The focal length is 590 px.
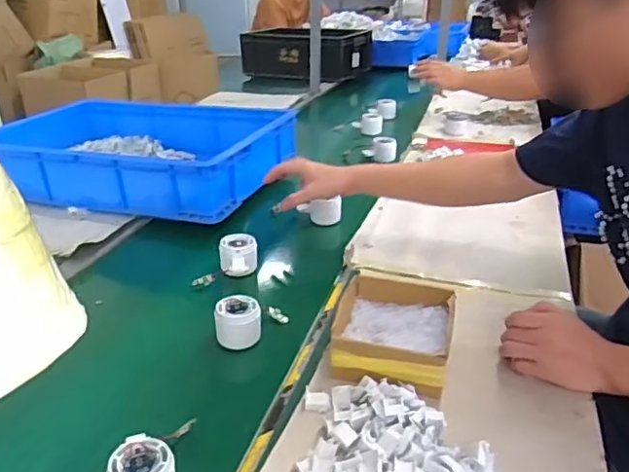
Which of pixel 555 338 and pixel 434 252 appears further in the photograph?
pixel 434 252

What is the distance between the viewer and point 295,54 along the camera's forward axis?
248.9 centimetres

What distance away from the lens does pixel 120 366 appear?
2.400 ft

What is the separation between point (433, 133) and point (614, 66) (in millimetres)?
1079

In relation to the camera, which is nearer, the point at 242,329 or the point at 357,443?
the point at 357,443

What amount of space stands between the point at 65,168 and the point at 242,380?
2.058ft

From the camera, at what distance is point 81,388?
27.26 inches

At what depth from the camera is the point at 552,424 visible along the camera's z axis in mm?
639

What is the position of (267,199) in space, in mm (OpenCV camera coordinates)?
(-97, -76, 1224)

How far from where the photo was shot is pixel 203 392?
2.369 feet

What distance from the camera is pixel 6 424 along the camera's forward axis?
62.9 centimetres

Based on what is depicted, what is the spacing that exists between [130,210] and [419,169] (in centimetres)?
54.4

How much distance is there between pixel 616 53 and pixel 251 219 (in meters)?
0.761

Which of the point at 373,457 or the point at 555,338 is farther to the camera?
the point at 555,338

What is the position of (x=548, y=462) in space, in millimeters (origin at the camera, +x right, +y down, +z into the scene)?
(235, 228, 593)

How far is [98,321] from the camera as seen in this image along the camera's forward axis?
31.53 inches

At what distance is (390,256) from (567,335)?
355 millimetres

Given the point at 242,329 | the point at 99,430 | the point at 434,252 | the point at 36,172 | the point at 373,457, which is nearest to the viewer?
the point at 373,457

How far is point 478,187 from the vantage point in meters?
0.963

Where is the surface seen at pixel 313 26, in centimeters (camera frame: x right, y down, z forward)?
(-0.5, -77.7, 220.0)

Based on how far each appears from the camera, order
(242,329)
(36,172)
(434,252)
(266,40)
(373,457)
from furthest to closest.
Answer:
(266,40)
(36,172)
(434,252)
(242,329)
(373,457)

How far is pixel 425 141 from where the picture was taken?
5.376ft

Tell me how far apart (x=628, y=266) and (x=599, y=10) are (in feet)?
1.273
